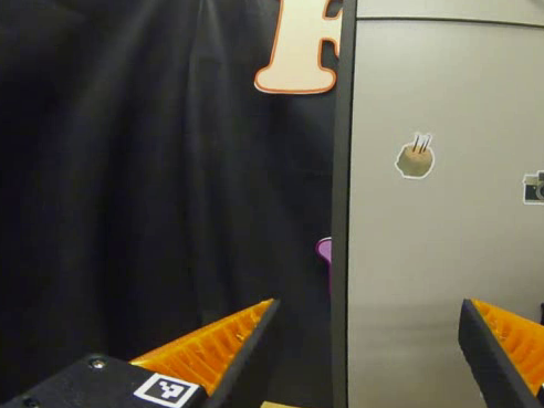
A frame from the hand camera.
Q1. Can you tell me which is farther away, the point at (x=518, y=210) or pixel (x=356, y=354)?
A1. My answer is pixel (x=356, y=354).

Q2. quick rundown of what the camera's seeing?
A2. A grey panel that looks like a fridge or cabinet front fills the right side, with a round brown sticker or magnet and a camera-shaped one on it. Black fabric hangs on the left, with part of a pale, orange-edged letter at the top and a bit of something purple by the panel's edge. Orange parts of the gripper show at the bottom.

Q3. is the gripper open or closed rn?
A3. Open

Q4. Give the depth of pixel (x=378, y=356) relative to the camera. Round it.
A4. 14 in or so.

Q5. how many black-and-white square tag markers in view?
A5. One

